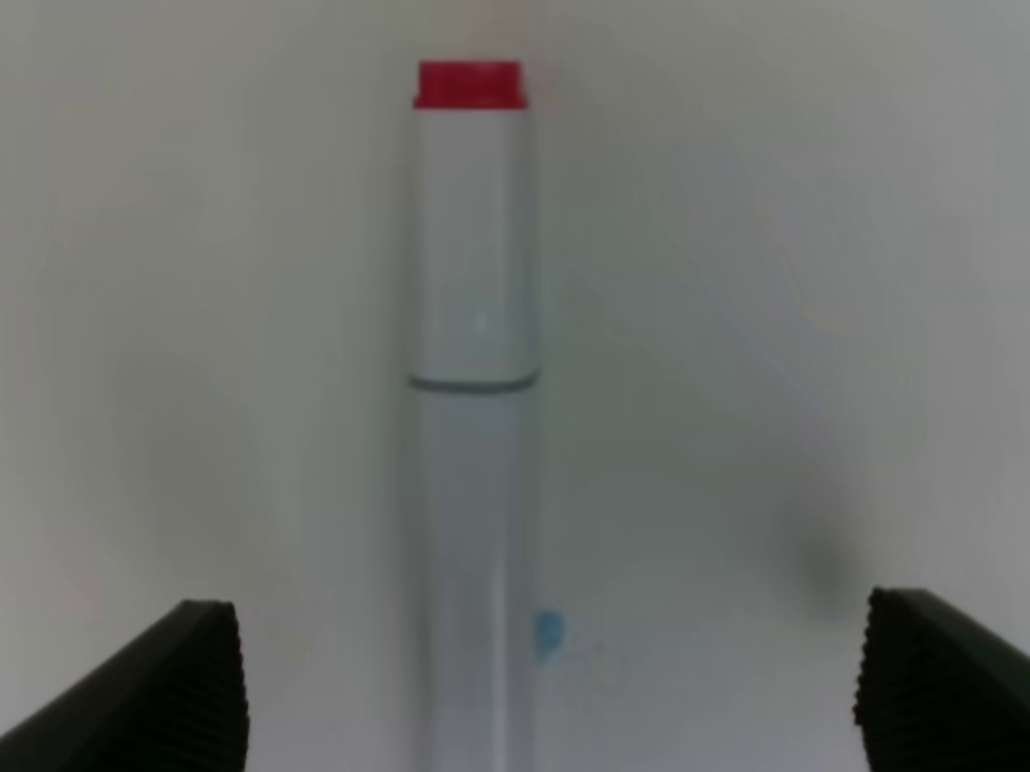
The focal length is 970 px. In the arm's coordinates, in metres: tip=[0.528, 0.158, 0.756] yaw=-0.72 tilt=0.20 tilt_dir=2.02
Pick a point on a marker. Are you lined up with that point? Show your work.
Marker: at (473, 402)
Where the gripper would land: (565, 575)
Offset right in the picture ≈ -0.011 m
Offset up in the picture ≈ 0.028 m
Picture right, in the arm's axes = (cos(yaw), sin(yaw)) = (cos(-0.72), sin(-0.72)) = (0.752, -0.659)
Picture up, in the arm's axes = (-sin(yaw), cos(yaw)) = (0.659, 0.752)
Move = offset right × picture right + offset up × picture up = -0.011 × (0.752, -0.659) + 0.028 × (0.659, 0.752) = (0.010, 0.028) m
New position = tip + move = (0.528, 0.158) + (0.010, 0.028) = (0.538, 0.186) m
Distance to move = √(0.010² + 0.028²) = 0.030 m
Lined up (within 0.02 m)? 0.030 ≥ 0.02, so no
